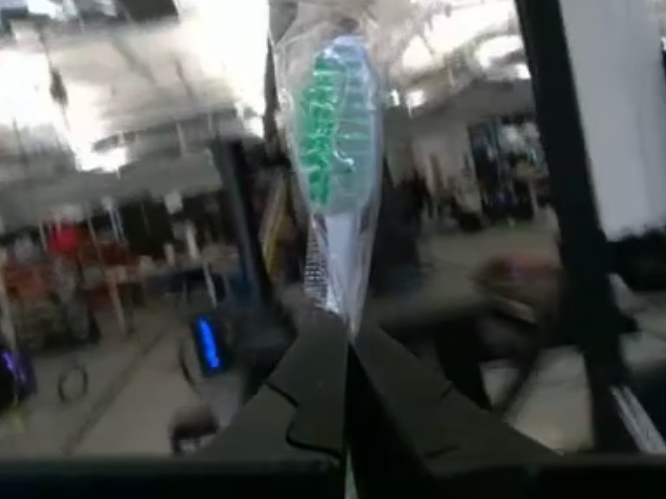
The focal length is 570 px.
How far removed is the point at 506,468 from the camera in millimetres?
44

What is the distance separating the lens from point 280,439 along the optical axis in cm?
6.2

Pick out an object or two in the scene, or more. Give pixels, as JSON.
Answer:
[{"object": "plastic-wrapped toothbrush", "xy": [338, 115]}]

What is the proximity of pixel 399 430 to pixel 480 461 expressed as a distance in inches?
0.52

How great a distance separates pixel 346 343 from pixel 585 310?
624mm

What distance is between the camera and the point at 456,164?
3973 millimetres

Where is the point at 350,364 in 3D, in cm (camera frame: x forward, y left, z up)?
(8.7, -0.3, -1.8)

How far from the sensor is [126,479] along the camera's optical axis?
0.113ft

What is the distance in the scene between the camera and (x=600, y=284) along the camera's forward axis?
639mm

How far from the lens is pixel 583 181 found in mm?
613

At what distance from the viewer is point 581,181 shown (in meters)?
0.613

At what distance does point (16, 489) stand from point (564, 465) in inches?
1.36

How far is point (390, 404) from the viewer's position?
0.239 feet

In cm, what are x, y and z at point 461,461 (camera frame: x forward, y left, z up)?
(5.7, -1.3, -2.1)
